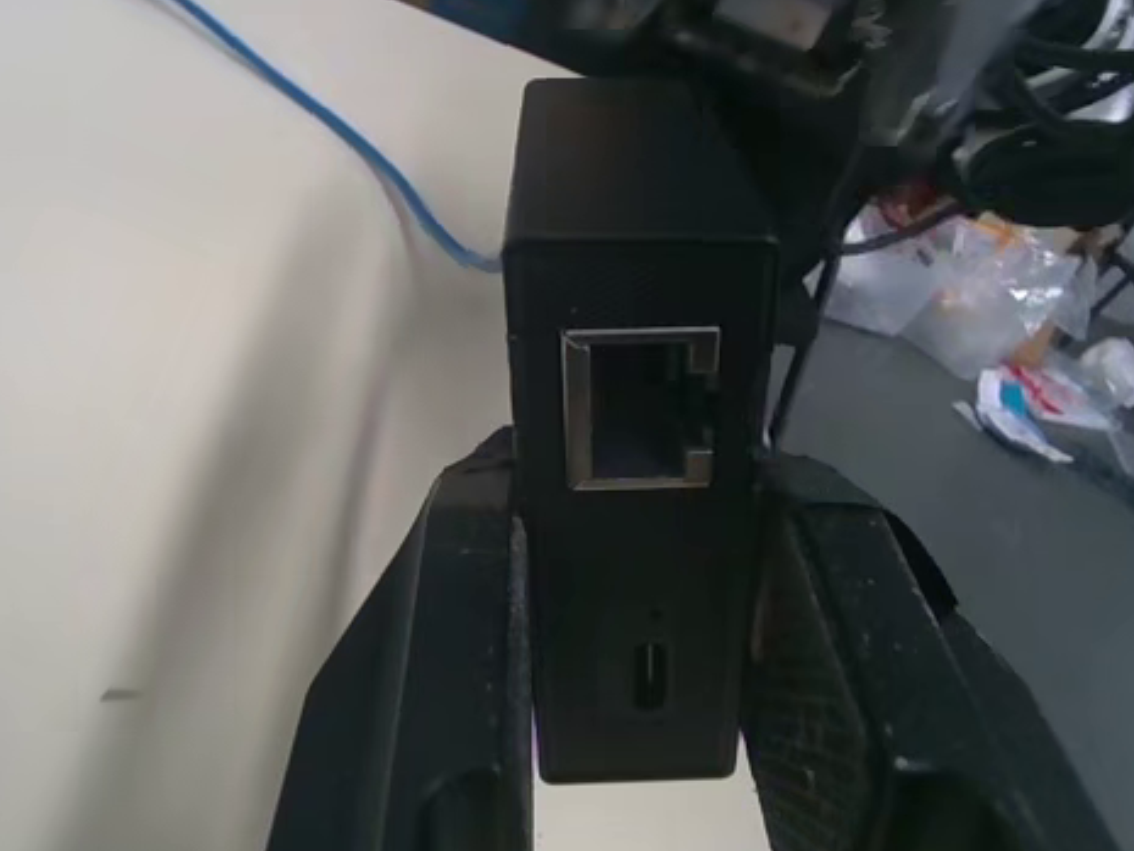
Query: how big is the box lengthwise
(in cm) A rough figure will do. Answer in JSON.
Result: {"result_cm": 8}
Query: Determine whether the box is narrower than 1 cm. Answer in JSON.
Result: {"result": false}
